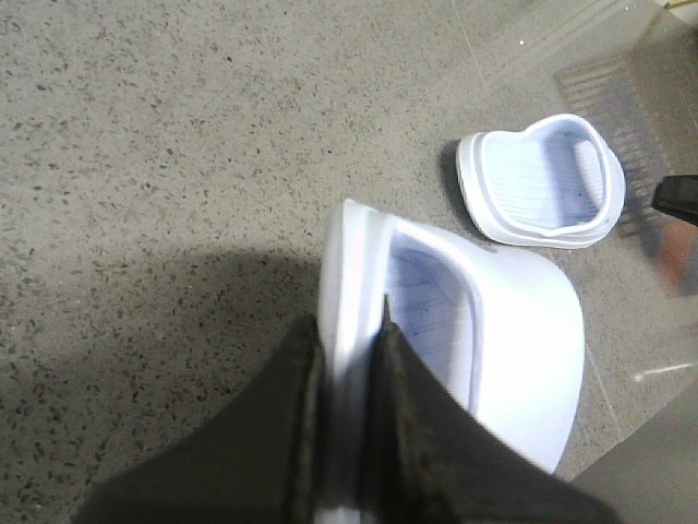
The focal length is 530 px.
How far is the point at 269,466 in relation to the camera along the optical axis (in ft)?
0.208

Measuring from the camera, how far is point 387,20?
1.335 ft

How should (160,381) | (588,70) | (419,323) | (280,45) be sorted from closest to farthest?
(419,323)
(160,381)
(280,45)
(588,70)

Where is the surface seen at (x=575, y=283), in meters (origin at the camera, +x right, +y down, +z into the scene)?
(0.185, 0.037, 0.441)

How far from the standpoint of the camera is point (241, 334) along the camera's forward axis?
23.2 cm

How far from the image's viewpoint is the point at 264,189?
269 millimetres

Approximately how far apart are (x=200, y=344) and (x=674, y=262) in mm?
584

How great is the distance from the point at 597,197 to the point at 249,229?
343 millimetres

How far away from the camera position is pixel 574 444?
356mm

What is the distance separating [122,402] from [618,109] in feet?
2.289

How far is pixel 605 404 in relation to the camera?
40.1 cm

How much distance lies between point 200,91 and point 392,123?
13.9 cm

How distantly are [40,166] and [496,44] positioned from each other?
44.0 centimetres

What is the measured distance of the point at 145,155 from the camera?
0.234 m

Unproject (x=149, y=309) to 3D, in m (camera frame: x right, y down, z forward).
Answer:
(-0.079, 0.028, 0.211)

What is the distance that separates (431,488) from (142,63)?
0.243 metres

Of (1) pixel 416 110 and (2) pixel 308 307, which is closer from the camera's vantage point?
(2) pixel 308 307

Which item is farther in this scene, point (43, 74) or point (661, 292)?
point (661, 292)

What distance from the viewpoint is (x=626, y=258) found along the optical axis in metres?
0.526

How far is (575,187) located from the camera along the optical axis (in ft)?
1.497

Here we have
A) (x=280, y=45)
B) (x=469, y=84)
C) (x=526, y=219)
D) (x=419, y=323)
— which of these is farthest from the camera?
(x=469, y=84)

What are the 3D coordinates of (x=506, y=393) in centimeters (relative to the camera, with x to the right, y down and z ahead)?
(4.7, 4.7, 16.2)

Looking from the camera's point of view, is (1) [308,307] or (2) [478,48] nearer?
(1) [308,307]
